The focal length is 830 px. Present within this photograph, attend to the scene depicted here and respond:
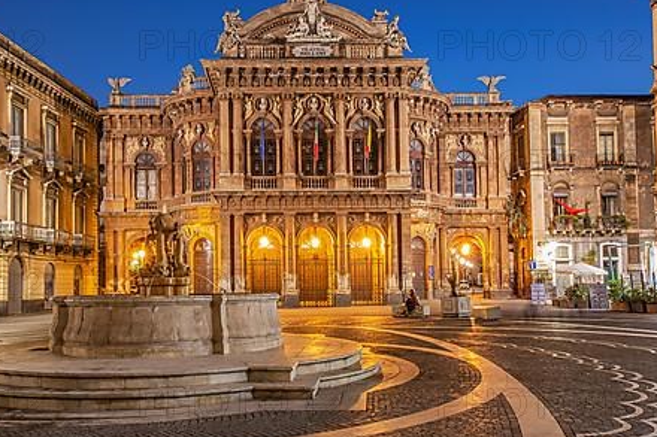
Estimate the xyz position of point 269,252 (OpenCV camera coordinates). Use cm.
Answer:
(-317, 184, 4421)

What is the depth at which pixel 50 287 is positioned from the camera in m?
44.5

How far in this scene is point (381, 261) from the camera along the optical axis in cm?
4434

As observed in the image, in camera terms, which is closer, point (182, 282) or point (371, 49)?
point (182, 282)

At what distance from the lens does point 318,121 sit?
4430cm

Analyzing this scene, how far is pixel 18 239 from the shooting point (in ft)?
129

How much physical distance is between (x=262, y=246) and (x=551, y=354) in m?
27.5

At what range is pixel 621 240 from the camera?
163 ft

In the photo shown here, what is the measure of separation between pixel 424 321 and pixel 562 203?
22.6 meters

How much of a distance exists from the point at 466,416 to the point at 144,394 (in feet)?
14.2

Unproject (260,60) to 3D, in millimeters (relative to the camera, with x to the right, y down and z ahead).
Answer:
(-3582, -8349, 43279)

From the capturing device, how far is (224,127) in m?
43.4

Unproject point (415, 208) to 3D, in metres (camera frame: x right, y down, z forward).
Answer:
(4.80, -0.58, 45.78)

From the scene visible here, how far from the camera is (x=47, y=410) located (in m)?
11.1

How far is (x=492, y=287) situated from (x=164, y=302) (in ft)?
125

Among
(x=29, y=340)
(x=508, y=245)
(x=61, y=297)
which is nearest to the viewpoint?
(x=61, y=297)

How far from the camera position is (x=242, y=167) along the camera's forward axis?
143 ft

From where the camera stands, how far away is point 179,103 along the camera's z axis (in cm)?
4739

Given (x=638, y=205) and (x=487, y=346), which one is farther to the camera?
(x=638, y=205)

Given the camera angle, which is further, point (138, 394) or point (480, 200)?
point (480, 200)

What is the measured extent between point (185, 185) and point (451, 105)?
1687 centimetres

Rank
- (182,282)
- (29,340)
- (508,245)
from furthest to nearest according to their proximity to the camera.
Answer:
(508,245), (29,340), (182,282)

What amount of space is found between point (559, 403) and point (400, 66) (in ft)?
112
